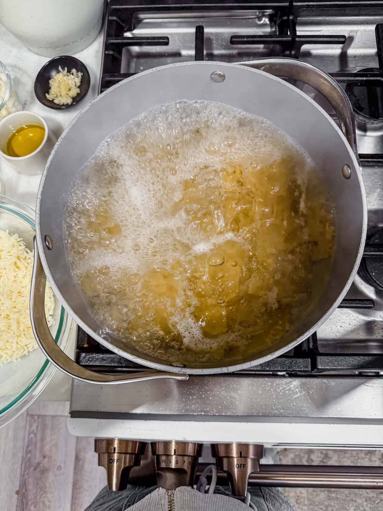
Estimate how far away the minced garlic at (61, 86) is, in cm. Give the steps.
Edges: (74, 68), (64, 106)
Actual span: about 6.2 cm
Span in the image = sqrt((74 - 64)^2 + (106 - 68)^2) = 39 px
Focal length: about 390 px
Distance from the camera = focal length * actual span / span in the image = 390 * 6.2 / 39 = 62.0 cm
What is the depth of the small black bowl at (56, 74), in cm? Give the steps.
Edges: (34, 83), (90, 82)
Actual span: about 9.1 cm
Span in the image = sqrt((90 - 34)^2 + (83 - 82)^2) = 56 px
Distance from the camera = focal length * actual span / span in the image = 390 * 9.1 / 56 = 63.4 cm
